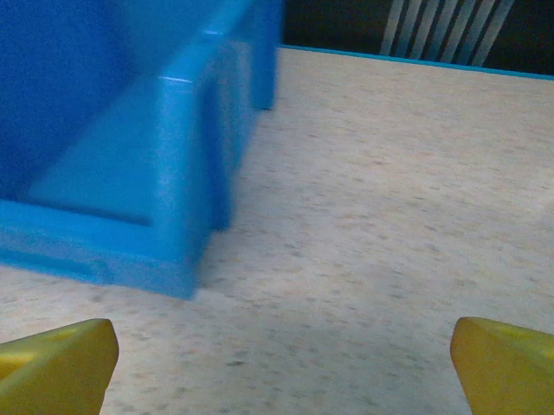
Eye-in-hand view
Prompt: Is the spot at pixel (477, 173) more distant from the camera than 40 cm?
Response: No.

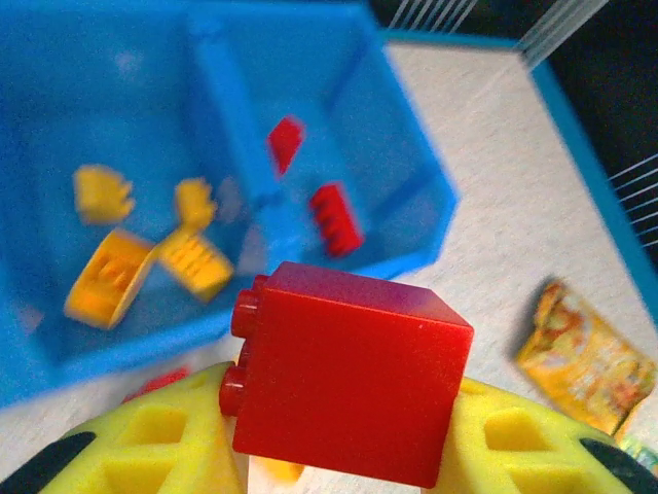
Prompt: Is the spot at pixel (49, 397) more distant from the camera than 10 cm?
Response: Yes.

